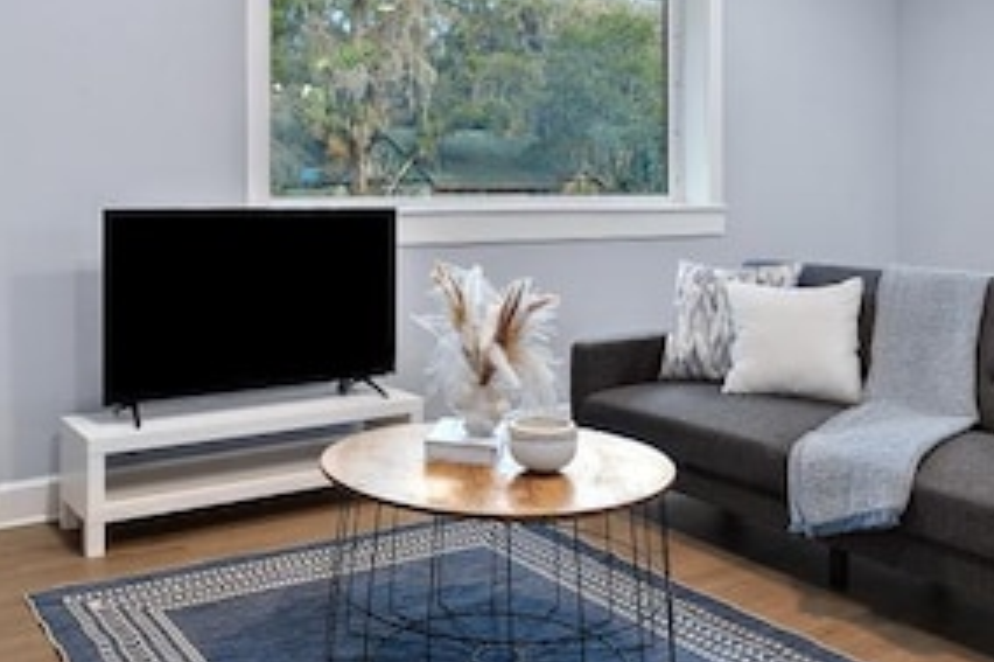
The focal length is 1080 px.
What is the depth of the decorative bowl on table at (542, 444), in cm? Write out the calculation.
Opposite edges: (506, 444), (578, 444)
True size ~ 16.2 cm
Apparent size = 578 - 506 = 72 px
Distance = focal length * true size / apparent size = 1080 * 16.2 / 72 = 243.0 cm
